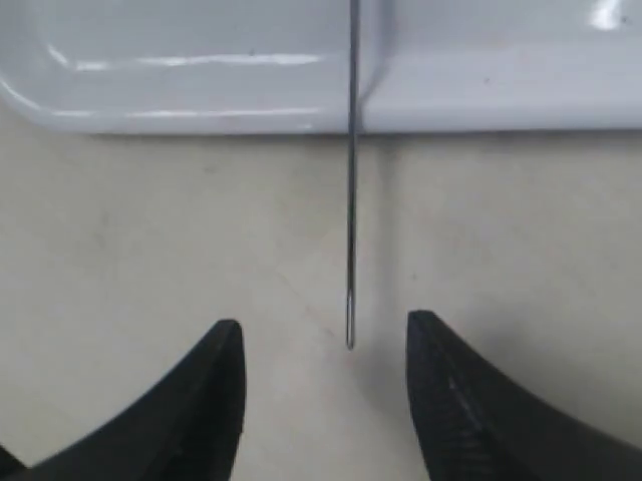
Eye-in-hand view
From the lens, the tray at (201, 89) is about 0.141 m away.
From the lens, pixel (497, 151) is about 0.131 m away.
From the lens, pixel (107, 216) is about 0.170 m away.
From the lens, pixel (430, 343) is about 0.098 m away.
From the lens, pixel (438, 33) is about 0.124 m away.
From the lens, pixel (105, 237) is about 0.173 m away.
